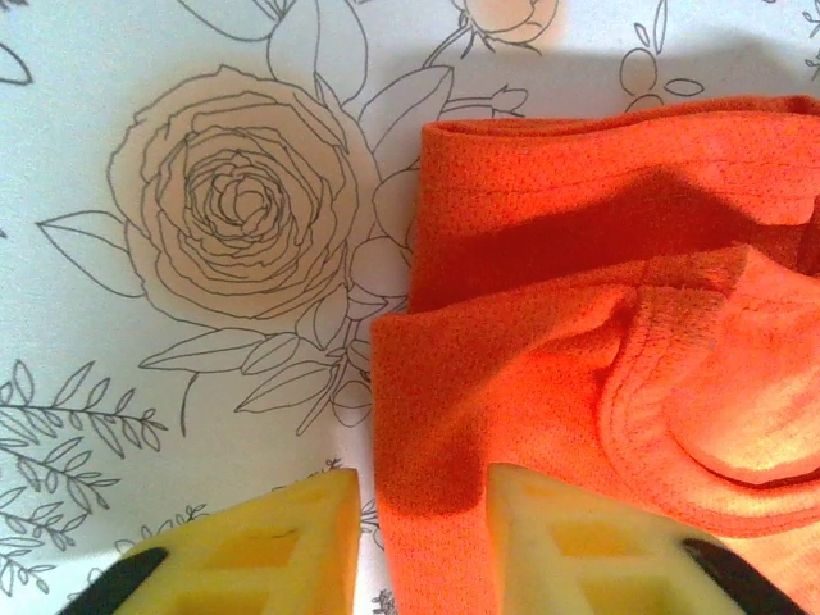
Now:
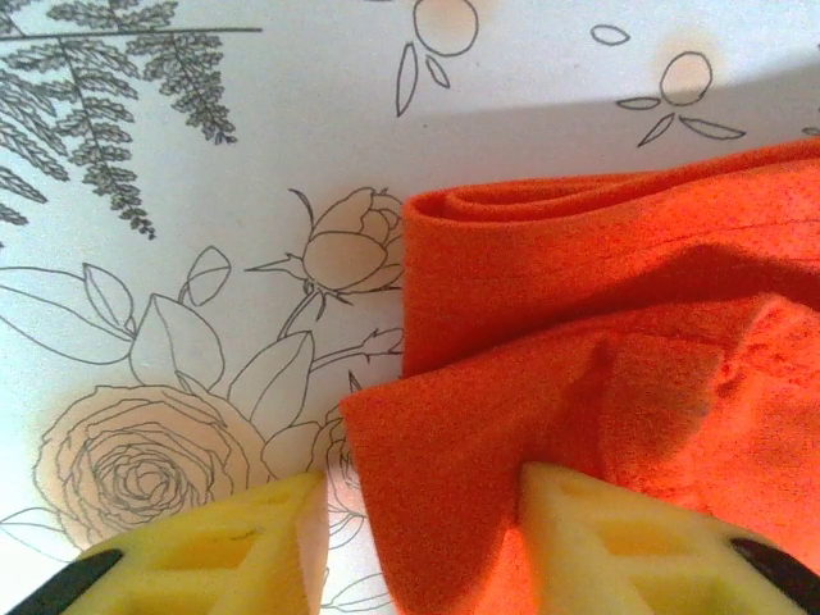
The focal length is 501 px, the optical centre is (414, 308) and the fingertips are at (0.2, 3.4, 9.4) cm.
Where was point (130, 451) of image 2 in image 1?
[236, 159]
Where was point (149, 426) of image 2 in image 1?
[267, 132]
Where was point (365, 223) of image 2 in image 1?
out of view
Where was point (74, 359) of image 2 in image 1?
[208, 25]
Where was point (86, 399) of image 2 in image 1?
[204, 78]
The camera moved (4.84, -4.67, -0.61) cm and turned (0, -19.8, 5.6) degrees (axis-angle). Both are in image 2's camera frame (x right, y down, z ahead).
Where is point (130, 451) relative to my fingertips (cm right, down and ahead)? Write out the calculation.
In image 1: (236, 159)
Lens distortion: small
Without the rotation = (236, 159) rotated by (0, 19.8, -5.6) degrees = (403, 177)
Parallax in y = 177 - 451 = -274 px
Pixels from centre = 177 - 308 = -131 px
Depth = (focal length * move down - pixels from centre * move ahead) / parallax = (501 * (-4.67) - (-131) * (-0.61)) / (-274) = (-2339.67 - 79.91) / (-274) = -2419.58 / (-274) = 8.8 cm
Right of the camera = (x - centre x) * depth / focal length = (130 - 414) * 8.8 / 501 = -5.0 cm
Down from the camera = (y - centre y) * depth / focal length = (451 - 308) * 8.8 / 501 = 2.5 cm
Offset = (right, down, depth) - fingertips = (-5.0, 2.5, 8.8) - (0.2, 3.4, 9.4) = (-5.2, -0.9, -0.6) cm
Between the fingers? no
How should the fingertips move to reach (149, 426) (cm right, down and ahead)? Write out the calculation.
In image 1: (267, 132)
Lens distortion: small
Without the rotation = (267, 132) rotated by (0, 19.8, -5.6) degrees = (428, 146)
Parallax in y = 146 - 426 = -280 px
Pixels from centre = 146 - 308 = -162 px
Depth = (focal length * move down - pixels from centre * move ahead) / parallax = (501 * (-4.67) - (-162) * (-0.61)) / (-280) = (-2339.67 - 98.82) / (-280) = -2438.49 / (-280) = 8.7 cm
Right of the camera = (x - centre x) * depth / focal length = (149 - 414) * 8.7 / 501 = -4.6 cm
Down from the camera = (y - centre y) * depth / focal length = (426 - 308) * 8.7 / 501 = 2.0 cm
Offset = (right, down, depth) - fingertips = (-4.6, 2.0, 8.7) - (0.2, 3.4, 9.4) = (-4.8, -1.4, -0.7) cm
Between the fingers? maybe
